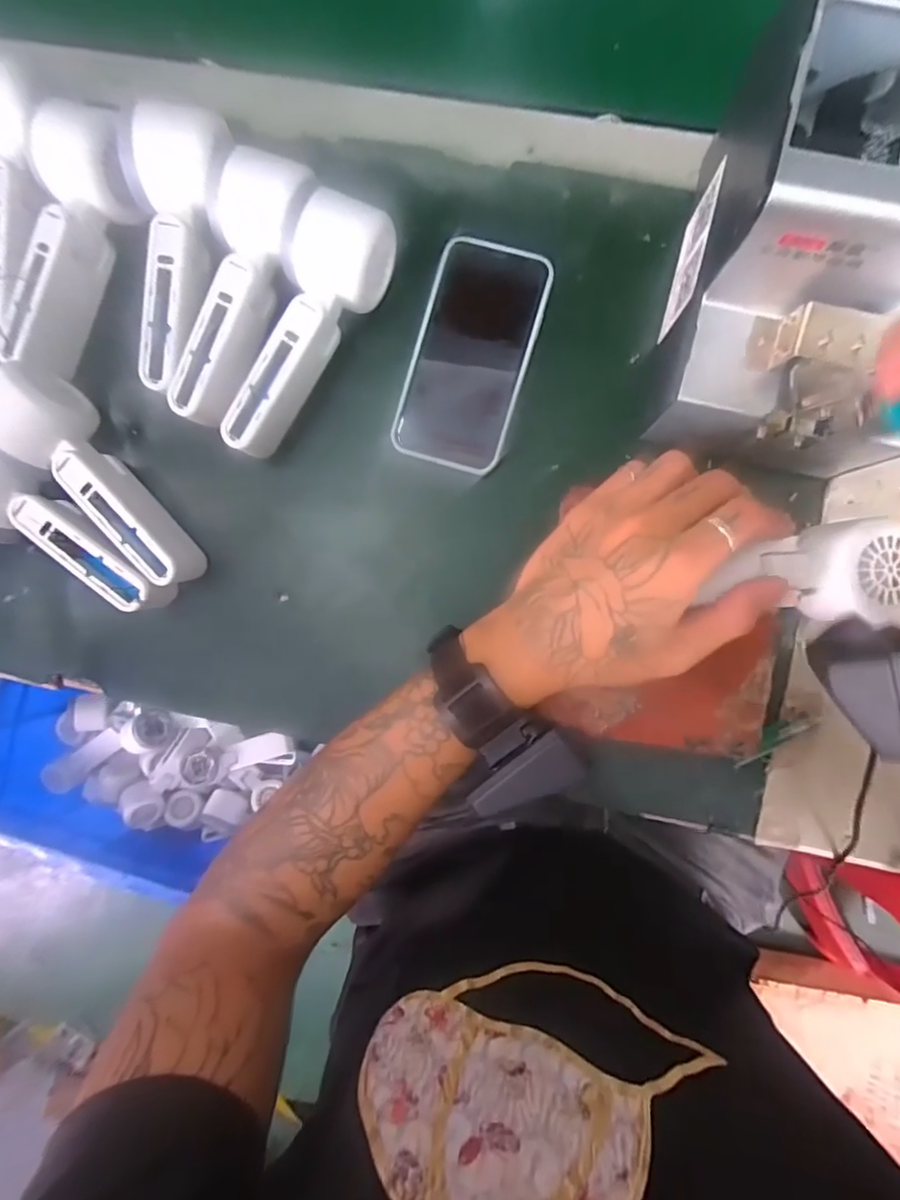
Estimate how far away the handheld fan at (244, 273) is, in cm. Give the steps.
Edge pixels: (274, 154), (193, 422)
True size across the view ≈ 17.9 cm
Size in the image = √((274 − 193)² + (422 − 154)²) = 280 px
Focal length ≈ 550 px
Distance from the camera = focal length × true size / size in the image = 550 × 17.9 / 280 = 35.2 cm
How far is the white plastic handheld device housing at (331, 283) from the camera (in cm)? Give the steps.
Edge pixels: (361, 201), (264, 459)
True size across the view ≈ 17.0 cm
Size in the image = √((361 − 264)² + (459 − 201)²) = 276 px
Distance from the camera = focal length × true size / size in the image = 550 × 17.0 / 276 = 33.9 cm
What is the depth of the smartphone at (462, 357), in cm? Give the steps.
Edge pixels: (504, 246), (441, 464)
True size across the view ≈ 14.9 cm
Size in the image = √((504 − 441)² + (464 − 246)²) = 227 px
Distance from the camera = focal length × true size / size in the image = 550 × 14.9 / 227 = 36.1 cm
